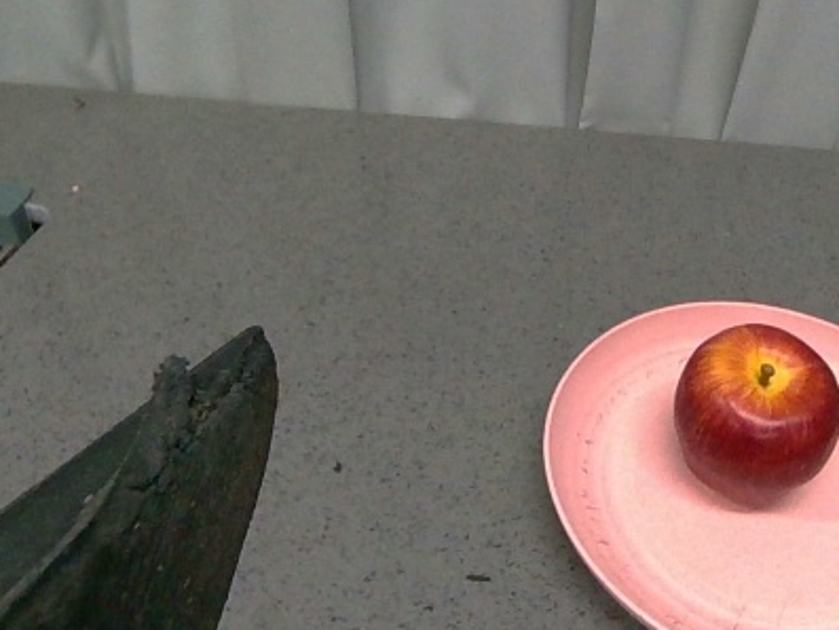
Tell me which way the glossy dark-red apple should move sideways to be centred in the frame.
left
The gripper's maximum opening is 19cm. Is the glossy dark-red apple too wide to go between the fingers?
nope
